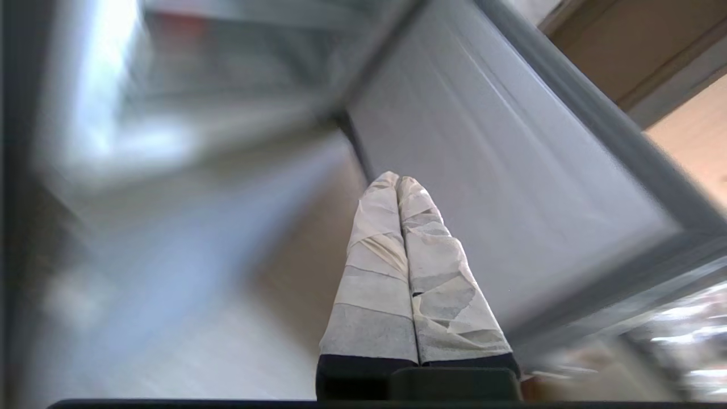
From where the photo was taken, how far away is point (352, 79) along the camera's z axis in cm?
68.6

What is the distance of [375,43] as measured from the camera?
2.131 feet

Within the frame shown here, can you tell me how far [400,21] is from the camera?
624 mm

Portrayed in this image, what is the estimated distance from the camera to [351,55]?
658 mm

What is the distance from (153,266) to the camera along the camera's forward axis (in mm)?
480

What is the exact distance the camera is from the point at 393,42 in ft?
2.121

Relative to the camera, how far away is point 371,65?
26.48 inches

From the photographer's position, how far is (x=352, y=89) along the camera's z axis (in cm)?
69.8
